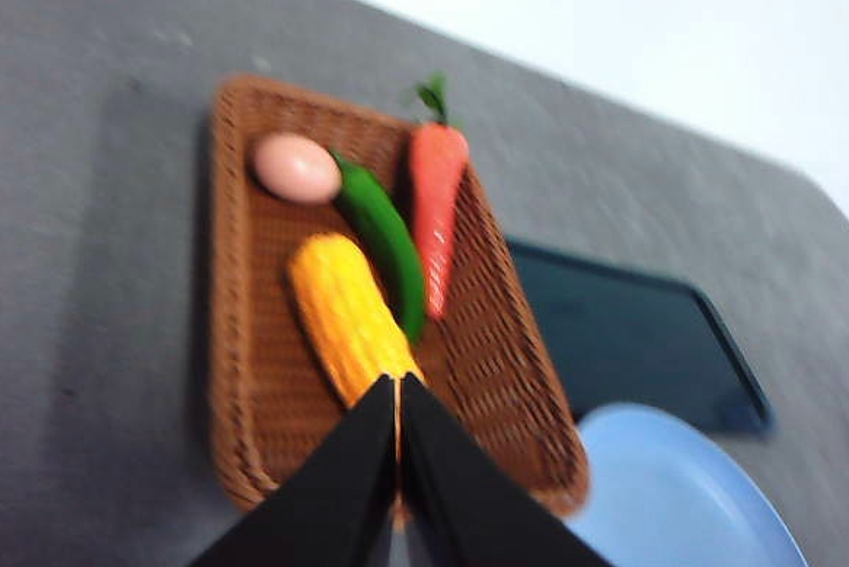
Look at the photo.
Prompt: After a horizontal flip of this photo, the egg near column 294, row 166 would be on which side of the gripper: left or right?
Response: right

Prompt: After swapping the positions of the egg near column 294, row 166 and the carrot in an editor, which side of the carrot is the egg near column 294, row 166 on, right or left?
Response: right

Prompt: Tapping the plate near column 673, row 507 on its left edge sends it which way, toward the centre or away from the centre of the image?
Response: away from the centre

